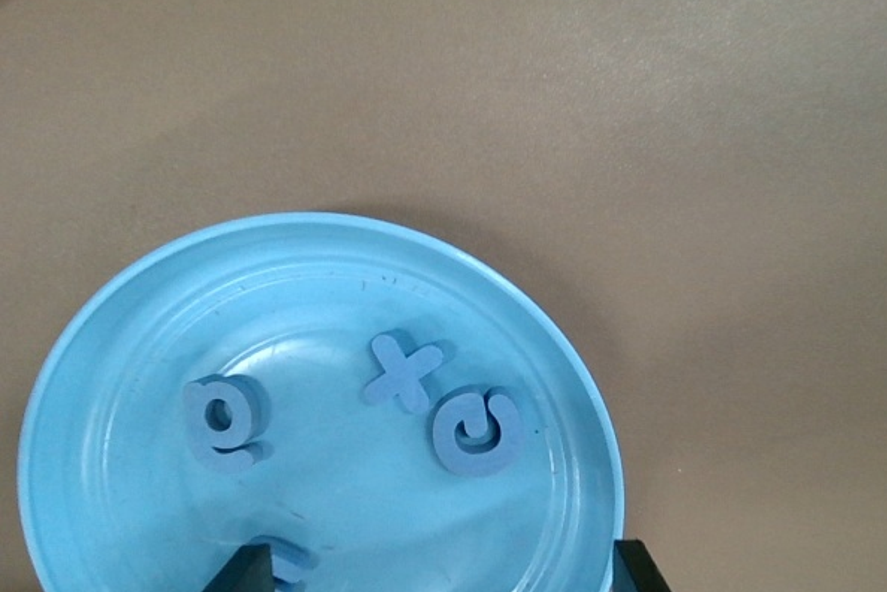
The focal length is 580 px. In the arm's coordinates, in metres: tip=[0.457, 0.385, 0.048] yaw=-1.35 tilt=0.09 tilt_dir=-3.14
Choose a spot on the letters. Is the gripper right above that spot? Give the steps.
Letters: pixel (478, 432)
Spot straight below the gripper: (452, 480)
Offset right in the image ~ 0.010 m
Offset up in the image ~ 0.019 m
Image right, in the arm's axes = (cos(yaw), sin(yaw)) = (cos(-1.35), sin(-1.35)) = (0.219, -0.976)
Image up, in the arm's axes = (-sin(yaw), cos(yaw)) = (0.976, 0.219)
Move = offset right * image right + offset up * image up = 0.010 * (0.219, -0.976) + 0.019 * (0.976, 0.219) = (0.021, -0.006) m
New position = tip + move = (0.457, 0.385) + (0.021, -0.006) = (0.478, 0.379) m
Length of the move = sqrt(0.021**2 + (-0.006)**2) = 0.022 m
Lined up (within 0.02 m)? 0.022 >= 0.02, so no
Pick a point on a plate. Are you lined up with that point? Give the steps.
Plate: pixel (121, 355)
Spot straight below the gripper: (452, 480)
Offset right in the image ~ -0.108 m
Offset up in the image ~ 0.050 m
Image right, in the arm's axes = (cos(yaw), sin(yaw)) = (cos(-1.35), sin(-1.35)) = (0.219, -0.976)
Image up, in the arm's axes = (-sin(yaw), cos(yaw)) = (0.976, 0.219)
Move = offset right * image right + offset up * image up = -0.108 * (0.219, -0.976) + 0.050 * (0.976, 0.219) = (0.025, 0.116) m
New position = tip + move = (0.457, 0.385) + (0.025, 0.116) = (0.482, 0.501) m
Length of the move = sqrt(0.025**2 + 0.116**2) = 0.119 m
Lined up (within 0.02 m)? 0.119 >= 0.02, so no
